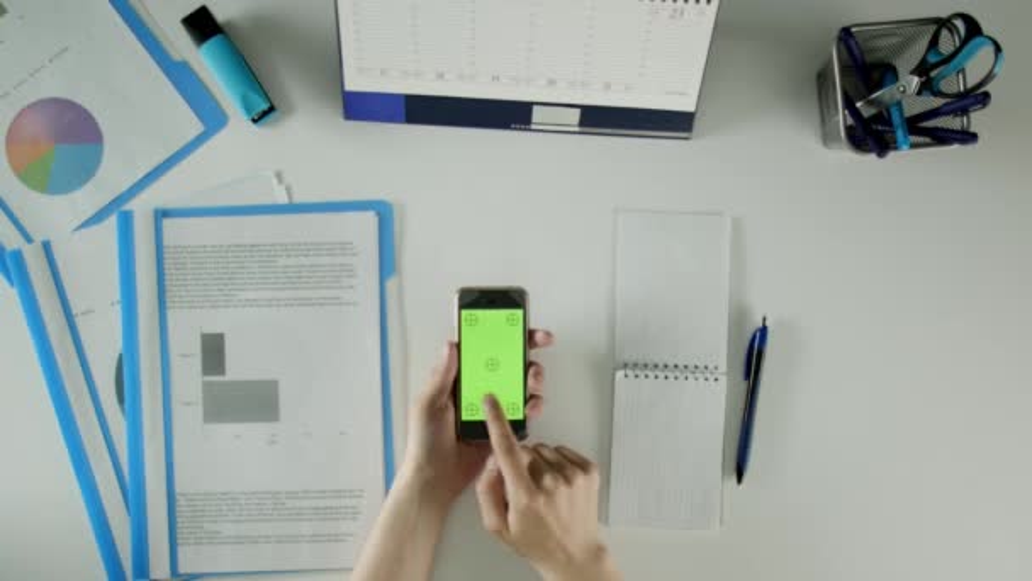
What's the depth of the blue ballpoint pen at 751,396 in this frame? Give it in millimetres.
Answer:
around 737 millimetres
How far off is pixel 510,323 from whoever took this picture? Give it in millimetres.
Answer:
around 696 millimetres
Find the depth of the scissors at 942,65. Give it in millimetres.
Answer:
around 667 millimetres
I'd like the distance from the camera to the mesh pencil holder. Give it in millimetres.
Answer:
around 724 millimetres
Check whether the distance from the camera to the spiral notebook exceeds 1000 millimetres.
Answer:
no
